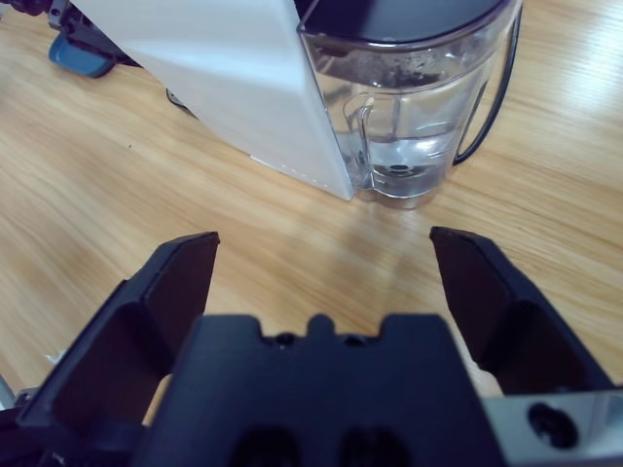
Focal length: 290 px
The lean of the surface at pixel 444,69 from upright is 6 deg.
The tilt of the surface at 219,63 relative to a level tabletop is 78 deg.
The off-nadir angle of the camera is 23 deg.
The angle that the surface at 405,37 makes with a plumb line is 89 deg.
